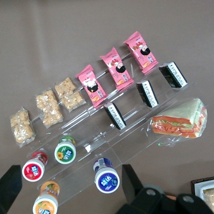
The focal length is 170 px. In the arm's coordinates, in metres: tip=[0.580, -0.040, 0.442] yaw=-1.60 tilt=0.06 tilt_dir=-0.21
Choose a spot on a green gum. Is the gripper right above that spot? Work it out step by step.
Green gum: at (66, 150)
Where the gripper would land: (80, 113)
Offset right in the image ≈ -0.036 m
Offset up in the image ≈ -0.077 m
Image right, in the arm's axes = (cos(yaw), sin(yaw)) = (cos(-1.60), sin(-1.60)) = (-0.029, -1.000)
Image up, in the arm's axes = (-sin(yaw), cos(yaw)) = (1.000, -0.029)
Move = offset right × image right + offset up × image up = -0.036 × (-0.029, -1.000) + (-0.077) × (1.000, -0.029) = (-0.076, 0.038) m
Goal = tip + move = (0.580, -0.040) + (-0.076, 0.038) = (0.504, -0.002) m
Length of the move = √((-0.076)² + 0.038²) = 0.085 m
Lined up (within 0.02 m)? 0.085 ≥ 0.02, so no
